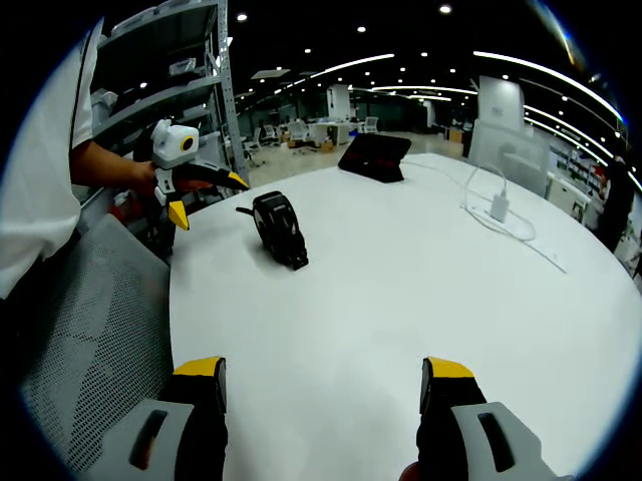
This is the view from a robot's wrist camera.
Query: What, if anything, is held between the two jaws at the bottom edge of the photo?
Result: The gripper is not holding anything between its jaws.
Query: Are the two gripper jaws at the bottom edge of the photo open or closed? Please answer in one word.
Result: Open
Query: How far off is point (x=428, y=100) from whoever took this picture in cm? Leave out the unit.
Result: 413.3
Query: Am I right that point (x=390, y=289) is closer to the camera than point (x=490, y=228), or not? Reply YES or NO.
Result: YES.
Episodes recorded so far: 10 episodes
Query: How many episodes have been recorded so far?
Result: 10 episodes
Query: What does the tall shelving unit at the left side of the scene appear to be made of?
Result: The shelving unit appears to be made of metal.
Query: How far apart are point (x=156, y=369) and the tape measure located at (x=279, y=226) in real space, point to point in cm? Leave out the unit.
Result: 24.1
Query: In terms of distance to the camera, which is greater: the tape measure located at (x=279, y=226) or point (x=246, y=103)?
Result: point (x=246, y=103)
